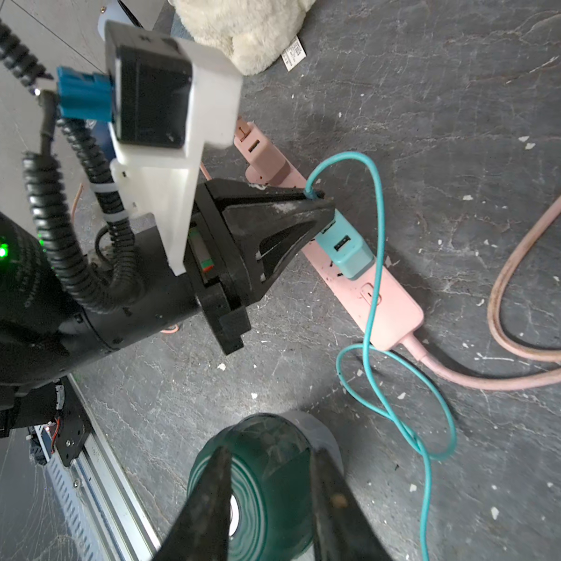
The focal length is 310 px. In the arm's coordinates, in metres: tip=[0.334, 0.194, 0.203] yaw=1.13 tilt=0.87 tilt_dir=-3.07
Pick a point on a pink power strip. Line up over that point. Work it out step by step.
Pink power strip: pixel (398, 316)
Spot straight below the gripper: (276, 460)
Error right in the image: about 0.013 m
Error up in the image: about 0.064 m
Image right, in the arm's axes = (cos(yaw), sin(yaw)) = (cos(1.13), sin(1.13)) = (0.427, 0.904)
Image up, in the arm's axes = (-sin(yaw), cos(yaw)) = (-0.904, 0.427)
Move = error right * image right + error up * image up = 0.013 * (0.427, 0.904) + 0.064 * (-0.904, 0.427) = (-0.052, 0.039) m
Target = tip + move = (0.334, 0.194) + (-0.052, 0.039) = (0.282, 0.233) m
Distance to move = sqrt((-0.052)^2 + 0.039^2) = 0.065 m
Lined up before the move (within 0.02 m)? 0.065 >= 0.02, so no
